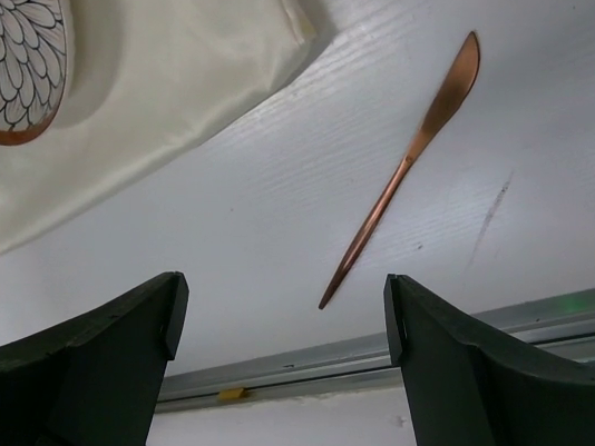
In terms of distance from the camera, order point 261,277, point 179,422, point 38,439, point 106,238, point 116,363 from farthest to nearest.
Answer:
point 179,422, point 106,238, point 261,277, point 116,363, point 38,439

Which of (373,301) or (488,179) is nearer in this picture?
(488,179)

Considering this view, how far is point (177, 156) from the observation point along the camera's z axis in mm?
324

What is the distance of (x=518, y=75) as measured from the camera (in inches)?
8.73

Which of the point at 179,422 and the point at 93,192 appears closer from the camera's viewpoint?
the point at 93,192

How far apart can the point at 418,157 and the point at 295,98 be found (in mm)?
84

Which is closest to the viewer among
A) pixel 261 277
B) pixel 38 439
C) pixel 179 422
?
pixel 38 439

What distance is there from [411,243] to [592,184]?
4.19 inches

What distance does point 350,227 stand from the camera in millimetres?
301

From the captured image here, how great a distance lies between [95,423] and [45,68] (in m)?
0.320

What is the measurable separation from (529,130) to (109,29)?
0.893 feet

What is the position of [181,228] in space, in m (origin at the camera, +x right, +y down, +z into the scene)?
(-0.096, 0.005, 0.363)

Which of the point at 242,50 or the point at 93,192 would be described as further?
the point at 93,192

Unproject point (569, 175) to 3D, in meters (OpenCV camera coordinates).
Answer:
(0.148, -0.026, 0.234)

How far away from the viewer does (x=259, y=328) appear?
383mm

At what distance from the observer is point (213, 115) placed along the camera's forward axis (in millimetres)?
289

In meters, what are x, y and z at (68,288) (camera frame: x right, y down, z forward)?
(-0.246, 0.071, 0.468)

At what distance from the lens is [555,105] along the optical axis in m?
0.222

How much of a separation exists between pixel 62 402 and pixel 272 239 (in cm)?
25.5

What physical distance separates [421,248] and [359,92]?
109 mm

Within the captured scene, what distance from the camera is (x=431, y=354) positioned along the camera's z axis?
103 millimetres

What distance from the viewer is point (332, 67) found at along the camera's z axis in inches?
10.06

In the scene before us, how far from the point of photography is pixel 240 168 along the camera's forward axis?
0.313 m
